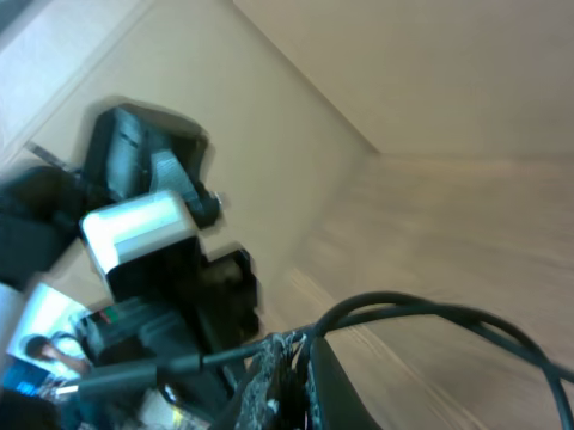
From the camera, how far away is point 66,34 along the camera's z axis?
86.7cm

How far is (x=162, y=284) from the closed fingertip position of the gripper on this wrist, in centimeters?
13.8

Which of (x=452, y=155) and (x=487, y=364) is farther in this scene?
(x=452, y=155)

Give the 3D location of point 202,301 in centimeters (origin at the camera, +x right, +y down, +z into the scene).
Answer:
(-4.5, 4.7, 21.2)

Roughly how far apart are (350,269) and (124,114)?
0.610 m

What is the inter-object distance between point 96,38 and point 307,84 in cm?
50.1

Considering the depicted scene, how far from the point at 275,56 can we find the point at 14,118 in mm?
606

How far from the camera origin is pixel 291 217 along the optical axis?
1.071 m

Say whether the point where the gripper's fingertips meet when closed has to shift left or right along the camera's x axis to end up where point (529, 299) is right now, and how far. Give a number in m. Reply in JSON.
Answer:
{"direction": "right", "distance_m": 0.282}

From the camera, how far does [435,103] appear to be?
0.655 m

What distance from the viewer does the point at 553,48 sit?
0.418 m

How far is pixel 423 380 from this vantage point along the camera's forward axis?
19.42 inches

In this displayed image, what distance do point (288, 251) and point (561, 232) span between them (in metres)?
0.691

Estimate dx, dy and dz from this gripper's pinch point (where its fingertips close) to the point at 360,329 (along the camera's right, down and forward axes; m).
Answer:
(0.120, 0.158, 0.554)

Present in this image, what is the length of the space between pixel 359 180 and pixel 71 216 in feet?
2.585

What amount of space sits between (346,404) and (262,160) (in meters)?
0.979

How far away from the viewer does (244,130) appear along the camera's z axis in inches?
39.20

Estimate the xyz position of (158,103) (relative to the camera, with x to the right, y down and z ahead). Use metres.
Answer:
(-0.303, -0.265, 0.933)

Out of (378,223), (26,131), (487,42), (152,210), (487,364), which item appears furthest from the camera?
(26,131)

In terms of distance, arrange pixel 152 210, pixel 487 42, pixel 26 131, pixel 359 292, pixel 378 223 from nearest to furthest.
pixel 152 210
pixel 487 42
pixel 359 292
pixel 378 223
pixel 26 131

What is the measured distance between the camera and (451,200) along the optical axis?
65.8 centimetres

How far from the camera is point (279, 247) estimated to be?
3.519ft

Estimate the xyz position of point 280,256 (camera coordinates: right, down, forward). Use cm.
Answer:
(-1.6, 11.3, 107.6)

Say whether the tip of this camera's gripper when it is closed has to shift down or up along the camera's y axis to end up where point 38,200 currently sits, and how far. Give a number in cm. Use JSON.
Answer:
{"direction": "up", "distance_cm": 4.4}

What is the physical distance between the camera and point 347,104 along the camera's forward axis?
35.85 inches

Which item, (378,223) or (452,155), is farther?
(378,223)

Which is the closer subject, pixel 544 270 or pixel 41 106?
pixel 544 270
